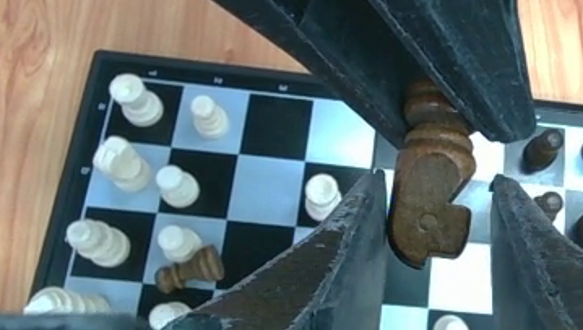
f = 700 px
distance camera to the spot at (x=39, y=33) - 15.4 inches
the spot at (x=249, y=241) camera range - 13.3 inches
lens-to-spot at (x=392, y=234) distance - 5.5 inches
